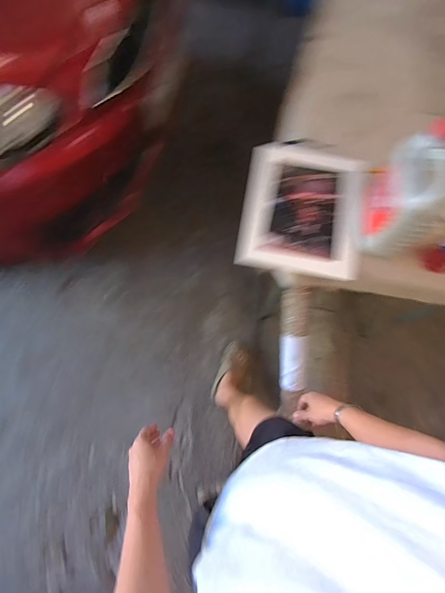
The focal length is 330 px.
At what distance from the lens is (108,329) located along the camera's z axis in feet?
4.461

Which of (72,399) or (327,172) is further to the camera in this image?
(72,399)

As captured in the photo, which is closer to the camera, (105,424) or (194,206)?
(105,424)

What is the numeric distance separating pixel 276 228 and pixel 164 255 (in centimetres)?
73.7

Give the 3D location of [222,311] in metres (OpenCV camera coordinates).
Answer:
(-0.001, 0.066, 1.476)

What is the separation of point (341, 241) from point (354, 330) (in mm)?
771

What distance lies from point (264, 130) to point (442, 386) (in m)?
1.334

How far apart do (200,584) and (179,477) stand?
3.297 ft

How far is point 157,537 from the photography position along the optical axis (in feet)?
1.608

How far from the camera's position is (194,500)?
4.045 ft

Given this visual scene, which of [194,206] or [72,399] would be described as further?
[194,206]

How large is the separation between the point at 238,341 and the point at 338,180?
2.668 ft

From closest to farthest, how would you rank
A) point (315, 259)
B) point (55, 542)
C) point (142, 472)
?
point (142, 472) → point (315, 259) → point (55, 542)

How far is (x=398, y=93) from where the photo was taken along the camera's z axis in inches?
40.97

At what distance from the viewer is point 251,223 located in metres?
0.805

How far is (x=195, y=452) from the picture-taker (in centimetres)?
130.4

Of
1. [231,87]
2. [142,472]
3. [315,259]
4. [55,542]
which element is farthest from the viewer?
[231,87]

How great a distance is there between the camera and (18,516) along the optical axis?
3.925 ft

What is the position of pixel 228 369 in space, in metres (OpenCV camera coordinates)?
(0.024, 0.293, 1.331)

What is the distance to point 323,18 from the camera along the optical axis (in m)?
1.054

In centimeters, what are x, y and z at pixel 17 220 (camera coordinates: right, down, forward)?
(-72.6, -26.8, 117.4)

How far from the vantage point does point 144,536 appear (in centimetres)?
47.0

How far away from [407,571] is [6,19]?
5.476ft
